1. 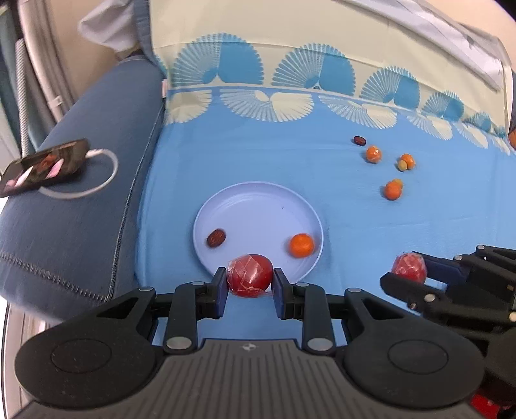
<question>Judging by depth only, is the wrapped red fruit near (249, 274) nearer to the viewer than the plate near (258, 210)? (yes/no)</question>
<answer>Yes.</answer>
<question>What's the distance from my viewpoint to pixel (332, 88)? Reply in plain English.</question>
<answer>It's about 65.9 cm away.</answer>
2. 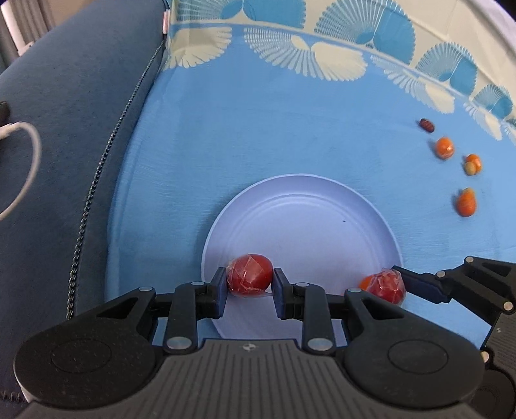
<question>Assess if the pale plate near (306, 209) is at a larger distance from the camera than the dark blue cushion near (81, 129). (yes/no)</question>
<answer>Yes.</answer>
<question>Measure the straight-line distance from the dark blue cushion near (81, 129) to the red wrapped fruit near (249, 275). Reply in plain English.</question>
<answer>My estimate is 20.4 cm.</answer>
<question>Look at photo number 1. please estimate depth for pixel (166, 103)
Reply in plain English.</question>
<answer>About 59.4 cm from the camera.</answer>
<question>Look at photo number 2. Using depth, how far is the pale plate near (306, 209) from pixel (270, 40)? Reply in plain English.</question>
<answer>Approximately 39.7 cm.</answer>
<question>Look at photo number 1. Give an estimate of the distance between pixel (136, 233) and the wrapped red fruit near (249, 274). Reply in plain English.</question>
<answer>Around 28.6 cm, point to point.</answer>
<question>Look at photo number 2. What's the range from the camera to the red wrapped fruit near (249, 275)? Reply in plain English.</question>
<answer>It's 13.8 cm away.</answer>
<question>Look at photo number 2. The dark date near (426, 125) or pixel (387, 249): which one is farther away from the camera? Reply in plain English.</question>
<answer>The farther one is the dark date near (426, 125).</answer>
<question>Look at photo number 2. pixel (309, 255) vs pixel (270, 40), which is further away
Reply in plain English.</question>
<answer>pixel (270, 40)</answer>
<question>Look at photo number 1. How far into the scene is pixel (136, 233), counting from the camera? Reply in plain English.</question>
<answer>I'd say 35.8 cm.</answer>
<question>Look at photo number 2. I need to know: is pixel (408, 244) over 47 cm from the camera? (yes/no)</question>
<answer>No.</answer>
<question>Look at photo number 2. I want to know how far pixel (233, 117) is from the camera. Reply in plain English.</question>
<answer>Approximately 31.1 cm.</answer>
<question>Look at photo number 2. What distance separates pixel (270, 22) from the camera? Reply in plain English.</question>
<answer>It's about 38.6 cm away.</answer>
